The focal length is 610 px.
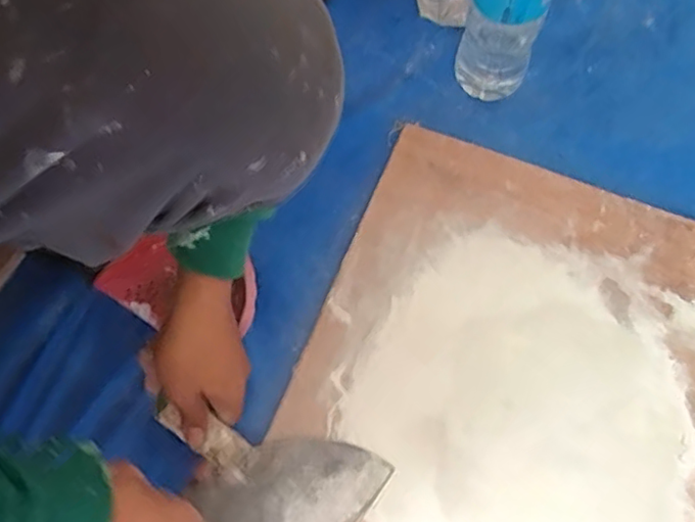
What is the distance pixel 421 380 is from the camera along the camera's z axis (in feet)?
1.83

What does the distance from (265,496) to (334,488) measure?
0.06 metres

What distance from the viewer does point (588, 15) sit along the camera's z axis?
750 millimetres

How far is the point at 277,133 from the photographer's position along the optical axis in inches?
9.93

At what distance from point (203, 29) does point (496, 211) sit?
456mm

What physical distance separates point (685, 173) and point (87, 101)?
0.59 metres

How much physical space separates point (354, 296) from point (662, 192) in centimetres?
33.4

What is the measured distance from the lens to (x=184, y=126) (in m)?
0.23

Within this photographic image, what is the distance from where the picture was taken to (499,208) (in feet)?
2.04

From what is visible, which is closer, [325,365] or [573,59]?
[325,365]

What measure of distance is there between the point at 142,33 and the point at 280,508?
1.374 ft

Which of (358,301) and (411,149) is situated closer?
(358,301)

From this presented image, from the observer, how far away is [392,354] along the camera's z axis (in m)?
0.57

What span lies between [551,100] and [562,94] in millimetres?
20

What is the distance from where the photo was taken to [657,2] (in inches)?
28.67

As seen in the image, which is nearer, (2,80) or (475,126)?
(2,80)

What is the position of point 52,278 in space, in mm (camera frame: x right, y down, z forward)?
(-292, 16, 623)

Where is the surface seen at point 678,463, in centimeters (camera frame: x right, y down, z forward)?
(28.0, 17.0, 52.3)

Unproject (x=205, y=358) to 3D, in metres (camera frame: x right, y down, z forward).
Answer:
(-0.107, 0.073, 0.479)

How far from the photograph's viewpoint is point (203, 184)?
0.27 m

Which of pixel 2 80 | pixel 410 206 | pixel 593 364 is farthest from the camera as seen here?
pixel 410 206

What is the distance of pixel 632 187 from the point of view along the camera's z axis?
0.62 metres

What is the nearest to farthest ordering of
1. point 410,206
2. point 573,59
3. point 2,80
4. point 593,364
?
point 2,80, point 593,364, point 410,206, point 573,59
